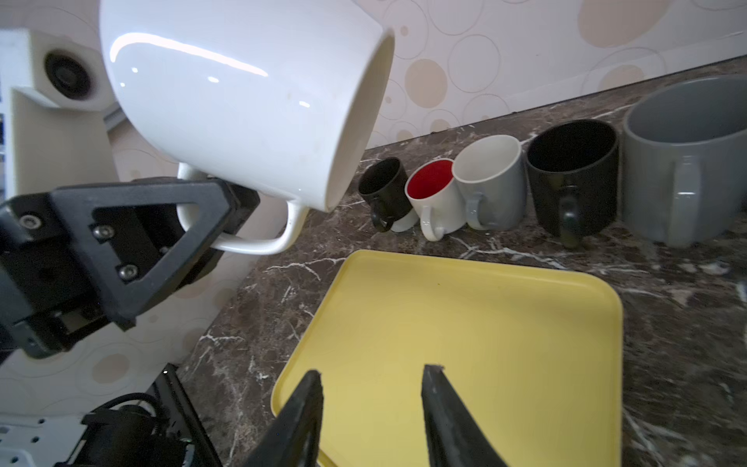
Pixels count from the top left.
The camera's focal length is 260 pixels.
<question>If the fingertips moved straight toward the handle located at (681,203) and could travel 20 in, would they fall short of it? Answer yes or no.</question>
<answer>No</answer>
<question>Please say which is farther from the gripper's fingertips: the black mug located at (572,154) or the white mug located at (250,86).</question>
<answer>The black mug</answer>
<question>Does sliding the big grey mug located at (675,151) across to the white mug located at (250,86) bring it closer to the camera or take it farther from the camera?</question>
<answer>Closer</answer>
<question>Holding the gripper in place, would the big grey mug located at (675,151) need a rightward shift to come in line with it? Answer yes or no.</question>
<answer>No</answer>
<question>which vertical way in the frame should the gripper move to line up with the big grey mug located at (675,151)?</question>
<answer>Up</answer>
